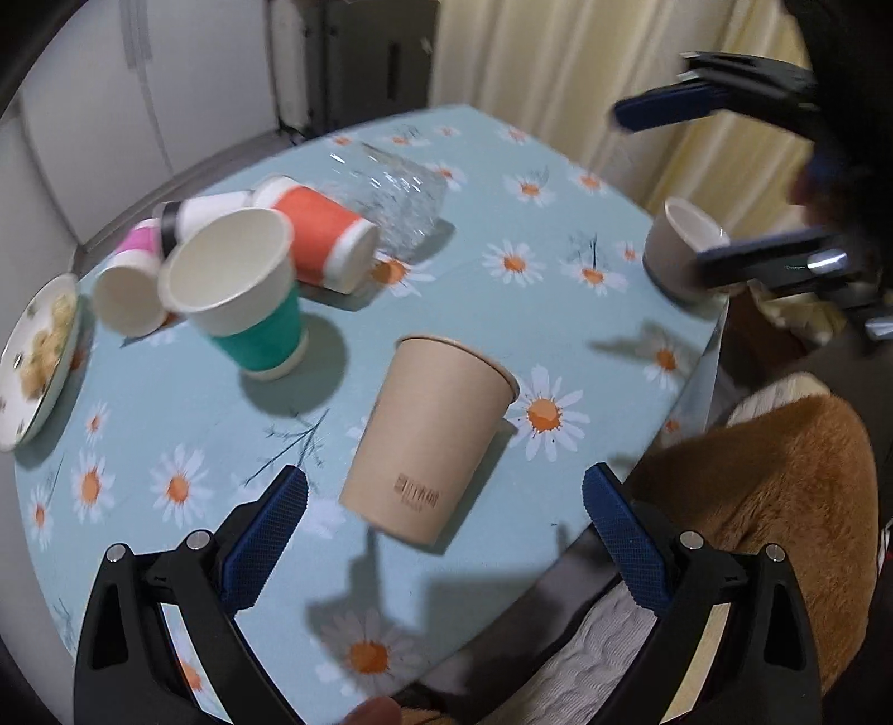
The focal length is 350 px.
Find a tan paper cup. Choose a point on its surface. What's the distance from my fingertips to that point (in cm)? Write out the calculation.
Where the fingertips would meet: pixel (448, 463), depth ≈ 13.1 cm
Tan paper cup: pixel (430, 441), depth ≈ 14.6 cm
Forward = object depth − fingertip depth = 14.6 − 13.1 = 1.5 cm
Right of the fingertips ≈ -0.8 cm
Down from the fingertips ≈ -0.6 cm
Distance = √(forward² + right² + down²) = √(1.5² + (-0.8)² + (-0.6)²) = 1.8 cm
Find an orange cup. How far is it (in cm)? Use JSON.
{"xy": [324, 235], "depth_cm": 20.2}
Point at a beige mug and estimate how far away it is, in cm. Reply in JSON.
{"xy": [681, 246], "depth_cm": 24.3}
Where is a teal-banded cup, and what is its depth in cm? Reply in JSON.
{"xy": [240, 301], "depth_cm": 13.4}
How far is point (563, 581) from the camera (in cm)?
54.2
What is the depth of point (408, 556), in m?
0.17
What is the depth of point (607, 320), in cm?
26.8
